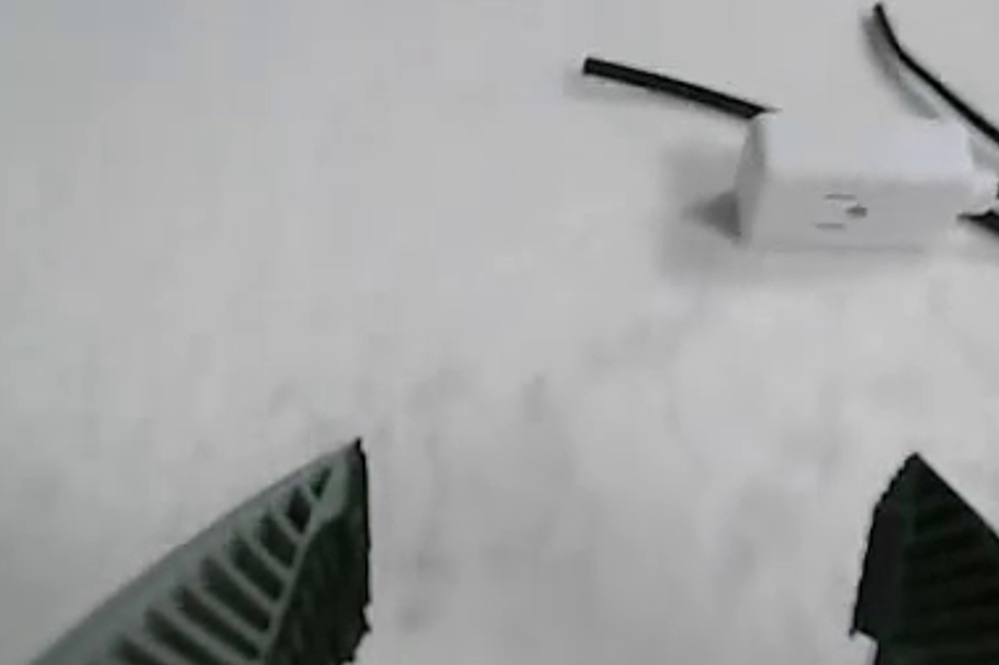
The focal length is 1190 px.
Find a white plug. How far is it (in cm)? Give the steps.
Position in the image: (818, 185)
Edge pixels: (737, 178), (994, 189)
Apparent span = sqrt((994 - 737)^2 + (189 - 178)^2) = 257 px
True span: about 5.2 cm
Depth = focal length * true span / apparent span = 1190 * 5.2 / 257 = 24.1 cm
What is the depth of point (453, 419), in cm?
22.5
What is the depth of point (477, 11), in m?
0.281
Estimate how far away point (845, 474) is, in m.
0.219
